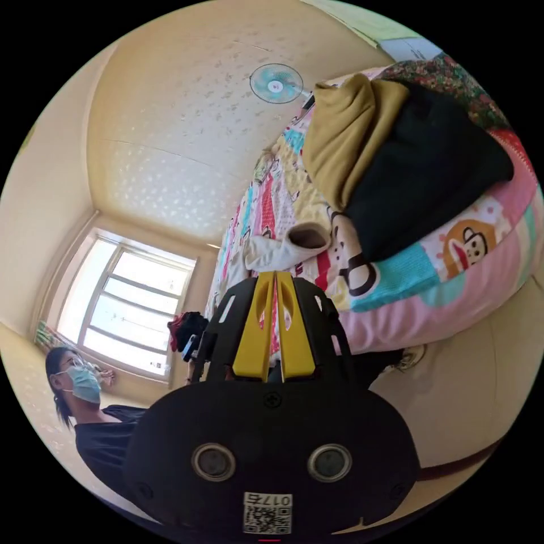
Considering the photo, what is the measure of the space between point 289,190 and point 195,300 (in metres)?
1.91

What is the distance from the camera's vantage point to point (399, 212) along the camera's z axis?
158mm

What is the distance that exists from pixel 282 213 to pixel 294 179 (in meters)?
0.16

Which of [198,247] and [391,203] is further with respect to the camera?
[198,247]

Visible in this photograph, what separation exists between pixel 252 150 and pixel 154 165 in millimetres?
1137

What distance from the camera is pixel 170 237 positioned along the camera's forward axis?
7.060 ft

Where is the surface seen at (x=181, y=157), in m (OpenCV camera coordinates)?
(-0.972, -1.265, 1.228)

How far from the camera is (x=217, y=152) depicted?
1.25m

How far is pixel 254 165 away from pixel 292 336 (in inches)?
70.33

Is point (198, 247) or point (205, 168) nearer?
point (205, 168)

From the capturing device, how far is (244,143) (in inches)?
46.74

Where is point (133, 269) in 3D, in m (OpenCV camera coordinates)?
(-2.091, -0.121, 1.837)

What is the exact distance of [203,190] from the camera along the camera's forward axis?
1603 mm

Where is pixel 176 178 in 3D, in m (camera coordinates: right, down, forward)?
(-1.110, -1.142, 1.420)

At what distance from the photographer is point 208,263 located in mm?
2308

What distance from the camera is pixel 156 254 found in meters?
2.07

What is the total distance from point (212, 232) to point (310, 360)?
7.924ft

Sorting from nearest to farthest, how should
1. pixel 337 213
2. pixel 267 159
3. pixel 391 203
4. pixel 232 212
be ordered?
1. pixel 391 203
2. pixel 337 213
3. pixel 267 159
4. pixel 232 212

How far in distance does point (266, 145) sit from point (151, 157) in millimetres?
1285

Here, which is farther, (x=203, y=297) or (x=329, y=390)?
(x=203, y=297)

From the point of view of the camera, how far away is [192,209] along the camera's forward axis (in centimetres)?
182.3

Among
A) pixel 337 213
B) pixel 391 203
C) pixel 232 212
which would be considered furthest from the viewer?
pixel 232 212

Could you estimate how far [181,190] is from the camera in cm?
155.9
